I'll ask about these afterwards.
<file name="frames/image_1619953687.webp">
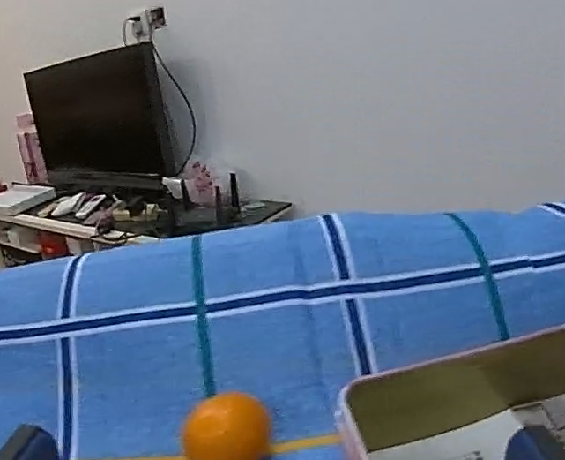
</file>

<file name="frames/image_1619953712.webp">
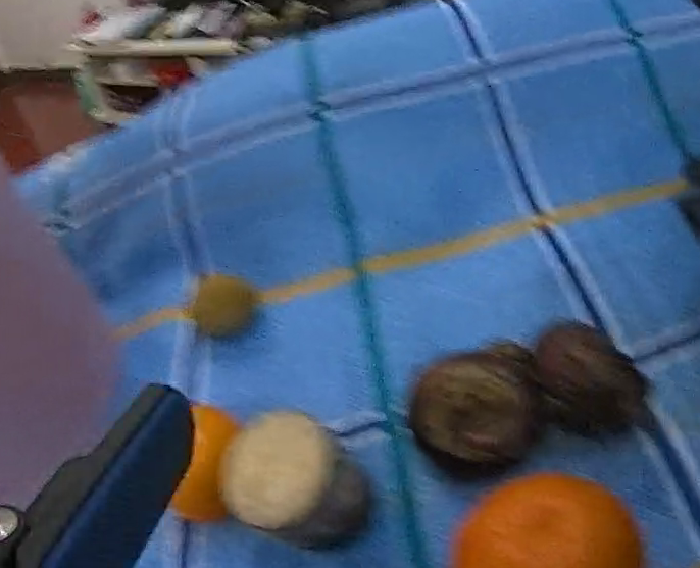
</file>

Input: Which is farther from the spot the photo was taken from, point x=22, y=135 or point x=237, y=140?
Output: point x=22, y=135
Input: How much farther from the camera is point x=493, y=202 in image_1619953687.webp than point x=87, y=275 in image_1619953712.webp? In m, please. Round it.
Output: 1.0 m
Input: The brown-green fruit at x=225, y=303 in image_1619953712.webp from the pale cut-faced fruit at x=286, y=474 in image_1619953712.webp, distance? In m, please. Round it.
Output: around 0.1 m
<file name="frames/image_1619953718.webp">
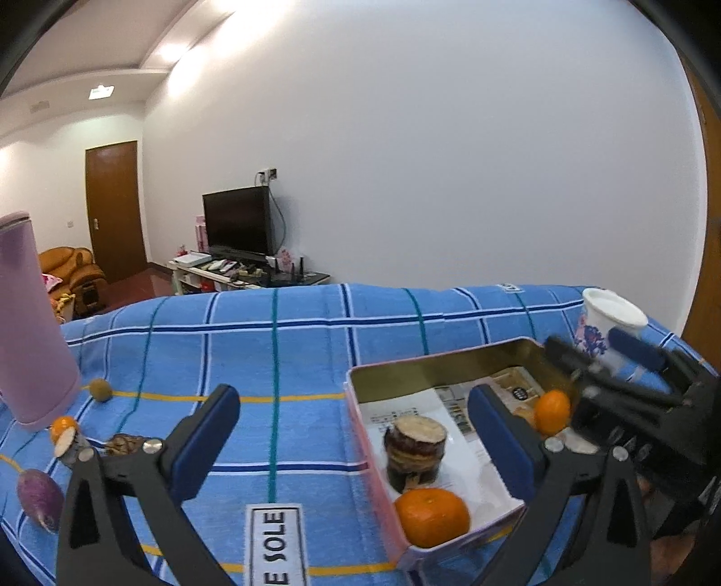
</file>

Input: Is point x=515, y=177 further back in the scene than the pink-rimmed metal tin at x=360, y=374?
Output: yes
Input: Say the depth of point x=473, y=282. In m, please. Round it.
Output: around 1.2 m
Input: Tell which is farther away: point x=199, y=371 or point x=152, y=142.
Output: point x=152, y=142
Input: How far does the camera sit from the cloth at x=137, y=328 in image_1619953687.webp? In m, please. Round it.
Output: around 0.3 m
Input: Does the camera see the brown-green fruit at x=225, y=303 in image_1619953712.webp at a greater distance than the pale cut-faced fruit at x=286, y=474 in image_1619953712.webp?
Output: yes
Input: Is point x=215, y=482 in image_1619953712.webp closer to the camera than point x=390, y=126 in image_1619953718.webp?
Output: yes
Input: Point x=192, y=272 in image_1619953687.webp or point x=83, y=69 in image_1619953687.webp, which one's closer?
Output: point x=192, y=272 in image_1619953687.webp
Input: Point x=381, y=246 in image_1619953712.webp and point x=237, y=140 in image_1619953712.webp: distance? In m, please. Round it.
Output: around 0.1 m
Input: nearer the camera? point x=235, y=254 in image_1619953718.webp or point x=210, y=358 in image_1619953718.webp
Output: point x=210, y=358 in image_1619953718.webp
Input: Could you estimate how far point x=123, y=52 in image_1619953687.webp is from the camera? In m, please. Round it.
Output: around 1.6 m
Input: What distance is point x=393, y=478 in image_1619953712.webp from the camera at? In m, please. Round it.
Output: around 0.2 m
